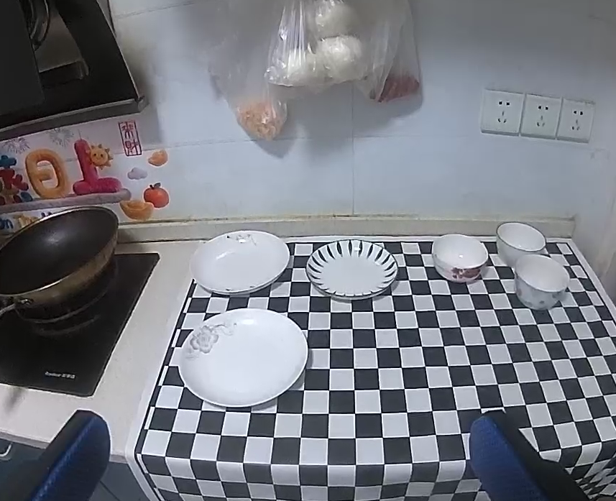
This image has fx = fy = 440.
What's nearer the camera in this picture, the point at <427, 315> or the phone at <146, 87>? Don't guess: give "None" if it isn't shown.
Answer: None
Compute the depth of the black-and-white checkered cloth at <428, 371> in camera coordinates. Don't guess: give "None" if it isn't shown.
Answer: 68.3 cm
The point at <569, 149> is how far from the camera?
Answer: 84.5 cm
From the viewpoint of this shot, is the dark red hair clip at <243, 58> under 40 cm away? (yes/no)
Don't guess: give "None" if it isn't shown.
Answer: None
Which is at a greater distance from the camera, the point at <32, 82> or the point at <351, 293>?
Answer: The point at <351, 293>
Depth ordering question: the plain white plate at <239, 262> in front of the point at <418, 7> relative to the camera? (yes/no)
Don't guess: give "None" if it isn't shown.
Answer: No
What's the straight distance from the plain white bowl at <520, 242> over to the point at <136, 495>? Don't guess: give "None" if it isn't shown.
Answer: 93.7 cm
